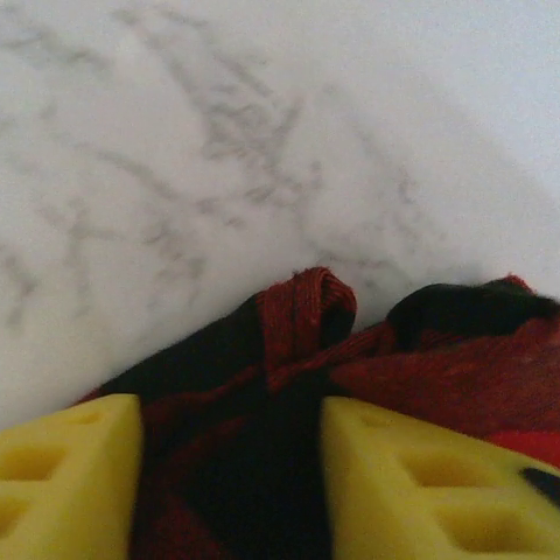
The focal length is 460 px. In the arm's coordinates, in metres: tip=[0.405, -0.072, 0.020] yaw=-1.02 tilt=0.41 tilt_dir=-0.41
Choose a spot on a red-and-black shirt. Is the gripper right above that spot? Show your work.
Red-and-black shirt: pixel (239, 443)
Spot straight below the gripper: (230, 420)
Error right in the image ≈ -0.001 m
Error up in the image ≈ 0.002 m
Image right, in the arm's axes = (cos(yaw), sin(yaw)) = (cos(-1.02), sin(-1.02)) = (0.523, -0.852)
Image up, in the arm's axes = (-sin(yaw), cos(yaw)) = (0.852, 0.523)
Move = error right × image right + error up × image up = -0.001 × (0.523, -0.852) + 0.002 × (0.852, 0.523) = (0.001, 0.002) m
New position = tip + move = (0.405, -0.072) + (0.001, 0.002) = (0.406, -0.070) m
Distance to move = √(0.001² + 0.002²) = 0.002 m
Lined up (within 0.02 m)? 0.002 < 0.02, so yes
